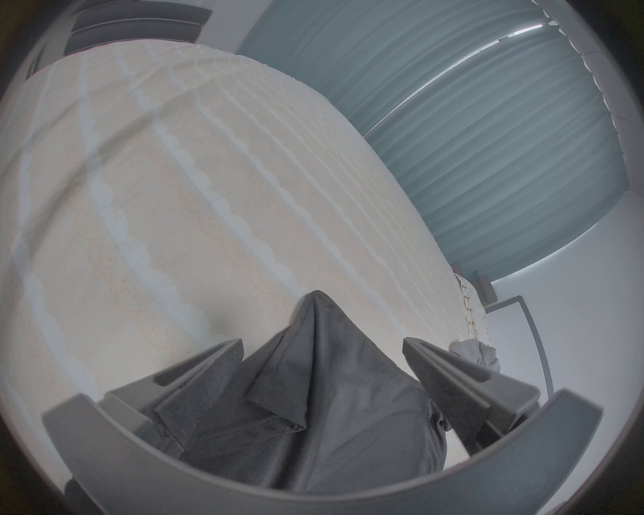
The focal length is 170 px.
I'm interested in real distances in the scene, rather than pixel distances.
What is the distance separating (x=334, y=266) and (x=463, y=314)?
0.97 metres

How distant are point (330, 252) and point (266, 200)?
3.55 inches

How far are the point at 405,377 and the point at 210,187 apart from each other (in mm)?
313

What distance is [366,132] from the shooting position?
1.09 meters

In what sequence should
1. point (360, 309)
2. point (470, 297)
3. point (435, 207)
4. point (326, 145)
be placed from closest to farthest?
point (360, 309) → point (326, 145) → point (470, 297) → point (435, 207)

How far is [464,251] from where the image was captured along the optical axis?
1.24 m

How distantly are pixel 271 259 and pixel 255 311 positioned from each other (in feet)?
0.15

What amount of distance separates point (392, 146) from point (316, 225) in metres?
1.28

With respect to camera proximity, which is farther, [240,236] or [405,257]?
[405,257]

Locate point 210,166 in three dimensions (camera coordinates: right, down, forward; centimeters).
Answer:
(-10.5, -8.6, 13.5)

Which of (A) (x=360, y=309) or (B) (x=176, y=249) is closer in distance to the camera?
(B) (x=176, y=249)

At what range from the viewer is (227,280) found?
0.11 meters

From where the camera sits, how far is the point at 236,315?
0.11 m

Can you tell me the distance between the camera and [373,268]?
0.26 m

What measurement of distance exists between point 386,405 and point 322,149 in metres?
0.45

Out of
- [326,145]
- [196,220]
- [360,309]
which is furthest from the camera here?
[326,145]

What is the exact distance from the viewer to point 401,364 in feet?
0.68

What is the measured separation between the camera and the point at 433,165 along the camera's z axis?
102.6 centimetres

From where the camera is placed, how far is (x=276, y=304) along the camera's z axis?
5.09 inches

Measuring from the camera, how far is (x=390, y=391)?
0.537 feet

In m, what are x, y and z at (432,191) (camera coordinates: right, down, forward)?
(0.830, -0.493, 1.123)

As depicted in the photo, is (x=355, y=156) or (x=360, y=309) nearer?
(x=360, y=309)

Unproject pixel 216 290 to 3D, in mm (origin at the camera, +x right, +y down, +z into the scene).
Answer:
(-69, 22, 104)
